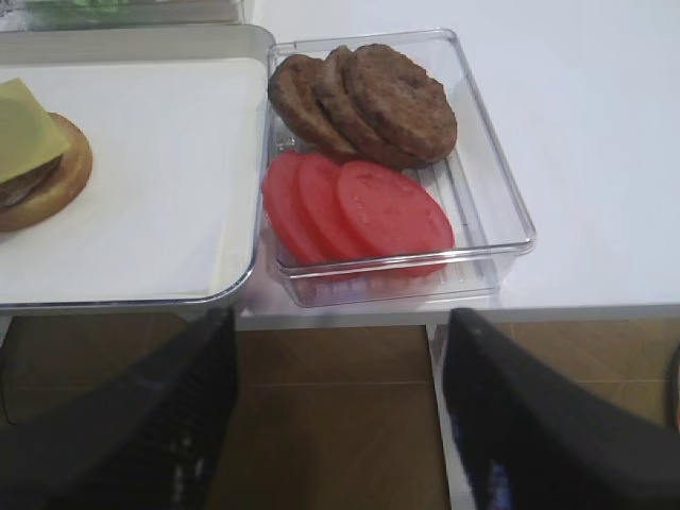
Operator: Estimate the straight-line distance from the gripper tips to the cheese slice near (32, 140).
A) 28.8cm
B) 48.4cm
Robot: A
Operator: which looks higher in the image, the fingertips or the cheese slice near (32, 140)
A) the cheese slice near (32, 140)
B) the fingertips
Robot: A
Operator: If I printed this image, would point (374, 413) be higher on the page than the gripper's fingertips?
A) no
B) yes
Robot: A
